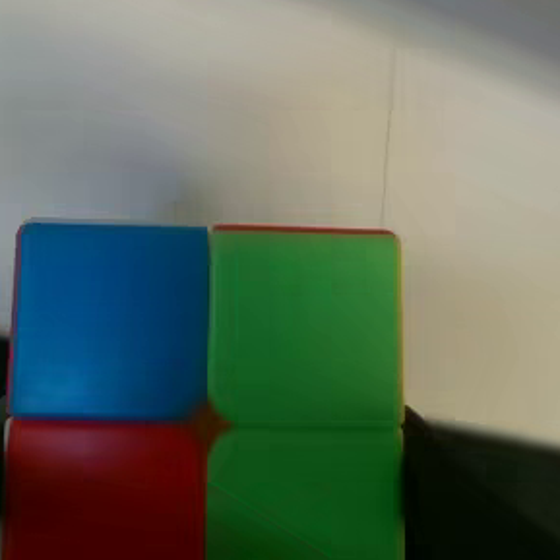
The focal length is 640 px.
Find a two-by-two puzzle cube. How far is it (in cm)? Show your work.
Pixel: (204, 444)
Endpoints: (10, 390), (400, 390)
Apparent span = 400 − 10 = 390 px
Real span ≈ 4.8 cm
Depth = focal length × real span / apparent span = 640 × 4.8 / 390 = 7.9 cm
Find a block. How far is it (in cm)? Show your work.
Pixel: (111, 280)
Endpoints: (107, 420), (113, 226)
Apparent span = √((113 − 107)² + (420 − 226)²) = 194 px
Real span ≈ 2.4 cm
Depth = focal length × real span / apparent span = 640 × 2.4 / 194 = 7.9 cm
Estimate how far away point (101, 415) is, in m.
0.076
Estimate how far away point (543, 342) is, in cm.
23.1
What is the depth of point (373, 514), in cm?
7.6
